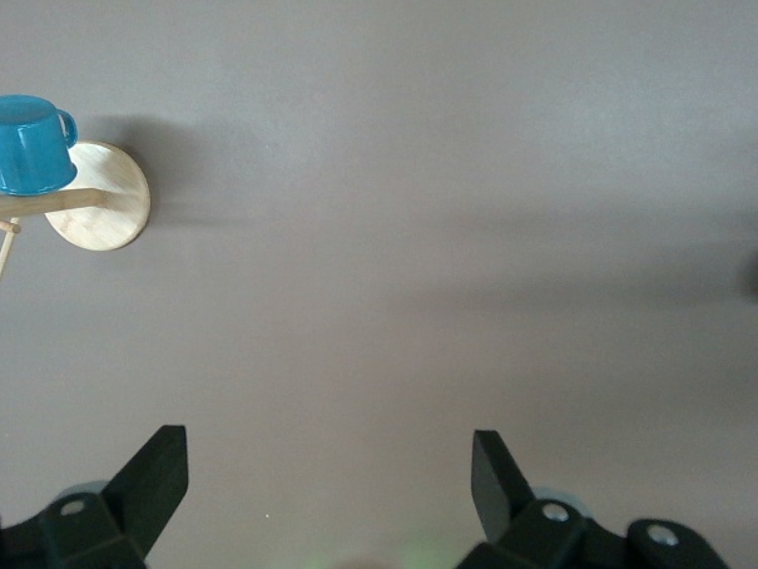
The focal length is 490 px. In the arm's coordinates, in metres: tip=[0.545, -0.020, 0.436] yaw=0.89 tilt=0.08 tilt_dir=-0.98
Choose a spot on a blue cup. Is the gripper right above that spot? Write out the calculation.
Blue cup: pixel (26, 135)
Where the gripper would land: (361, 263)
Gap right in the picture ≈ -0.286 m
Gap up in the picture ≈ 0.144 m
Picture right, in the arm's axes = (cos(yaw), sin(yaw)) = (cos(0.89), sin(0.89)) = (0.629, 0.777)
Picture up, in the arm's axes = (-sin(yaw), cos(yaw)) = (-0.777, 0.629)
Move = gap right × picture right + gap up × picture up = -0.286 × (0.629, 0.777) + 0.144 × (-0.777, 0.629) = (-0.292, -0.132) m
Goal = tip + move = (0.545, -0.020) + (-0.292, -0.132) = (0.253, -0.152) m
Distance to move = √((-0.292)² + (-0.132)²) = 0.320 m
Lined up (within 0.02 m)? 0.320 ≥ 0.02, so no
